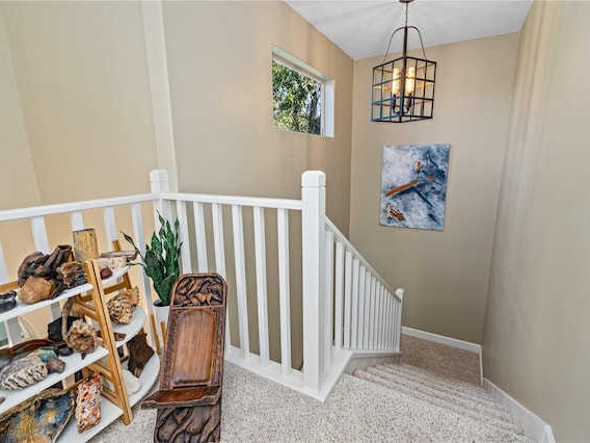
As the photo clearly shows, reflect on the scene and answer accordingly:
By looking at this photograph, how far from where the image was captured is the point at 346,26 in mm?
2960

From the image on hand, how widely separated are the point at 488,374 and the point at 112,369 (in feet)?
11.0

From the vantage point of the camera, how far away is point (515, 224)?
231cm

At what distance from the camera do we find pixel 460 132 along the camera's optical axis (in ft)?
11.5

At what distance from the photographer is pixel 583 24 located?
140cm

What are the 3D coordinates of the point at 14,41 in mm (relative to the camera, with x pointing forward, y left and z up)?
(2017, 1967, 1261)

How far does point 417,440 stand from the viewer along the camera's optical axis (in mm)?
1289

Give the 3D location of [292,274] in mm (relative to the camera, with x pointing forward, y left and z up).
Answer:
(3076, 28, -557)

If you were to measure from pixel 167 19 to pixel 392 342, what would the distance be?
3.36 meters

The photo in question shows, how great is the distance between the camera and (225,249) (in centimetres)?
235

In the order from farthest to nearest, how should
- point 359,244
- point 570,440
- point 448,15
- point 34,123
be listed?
point 359,244 → point 448,15 → point 34,123 → point 570,440

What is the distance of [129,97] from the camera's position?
1937 mm

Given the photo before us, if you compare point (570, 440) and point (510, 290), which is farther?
point (510, 290)

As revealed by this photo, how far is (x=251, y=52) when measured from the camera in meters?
2.25

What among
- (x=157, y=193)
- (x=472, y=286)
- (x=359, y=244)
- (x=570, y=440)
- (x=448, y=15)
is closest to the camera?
(x=570, y=440)

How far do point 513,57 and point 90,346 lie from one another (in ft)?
14.3

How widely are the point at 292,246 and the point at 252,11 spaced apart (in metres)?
2.07

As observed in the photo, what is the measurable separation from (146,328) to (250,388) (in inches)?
41.2

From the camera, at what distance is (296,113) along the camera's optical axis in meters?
3.04

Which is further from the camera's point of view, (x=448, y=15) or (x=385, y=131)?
(x=385, y=131)

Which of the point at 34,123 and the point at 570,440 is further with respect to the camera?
the point at 34,123

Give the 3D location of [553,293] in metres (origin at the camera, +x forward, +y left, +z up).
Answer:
(1.48, -1.31, -0.37)

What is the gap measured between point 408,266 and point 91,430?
150 inches
